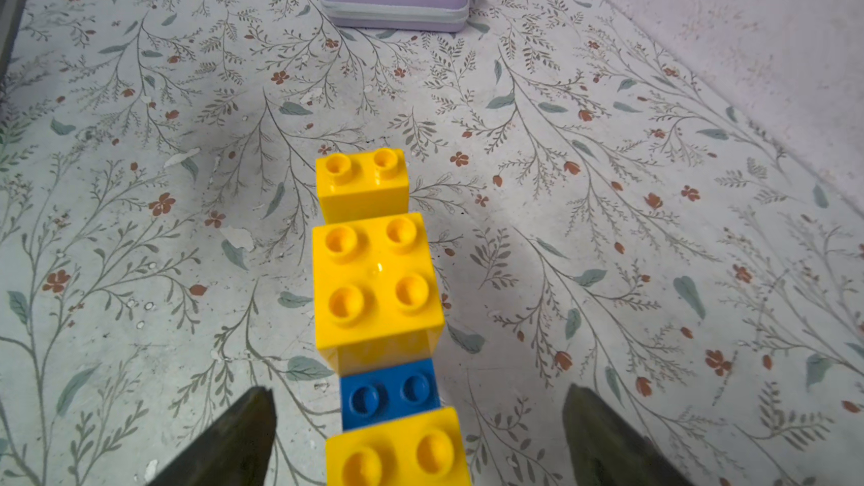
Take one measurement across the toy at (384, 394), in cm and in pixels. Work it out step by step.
Physical size ~ 2.7 cm
Opposite edges: (340, 404), (435, 384)
Apparent size = sqrt((435 - 340)**2 + (404 - 384)**2) = 97 px
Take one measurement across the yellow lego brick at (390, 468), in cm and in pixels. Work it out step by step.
Physical size ~ 3.0 cm
Opposite edges: (327, 471), (467, 466)
Apparent size = sqrt((467 - 327)**2 + (471 - 466)**2) = 140 px
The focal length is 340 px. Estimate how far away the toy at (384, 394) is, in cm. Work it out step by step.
Distance = focal length * physical size / apparent size = 340 * 2.7 / 97 = 9.5 cm
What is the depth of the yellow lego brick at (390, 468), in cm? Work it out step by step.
Distance = focal length * physical size / apparent size = 340 * 3.0 / 140 = 7.3 cm
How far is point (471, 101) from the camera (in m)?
0.36
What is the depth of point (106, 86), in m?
0.34
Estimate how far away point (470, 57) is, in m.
0.40
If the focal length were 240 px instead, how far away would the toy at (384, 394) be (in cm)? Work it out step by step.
Distance = focal length * physical size / apparent size = 240 * 2.7 / 97 = 6.7 cm
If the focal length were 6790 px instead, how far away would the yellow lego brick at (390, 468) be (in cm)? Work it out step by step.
Distance = focal length * physical size / apparent size = 6790 * 3.0 / 140 = 145.5 cm
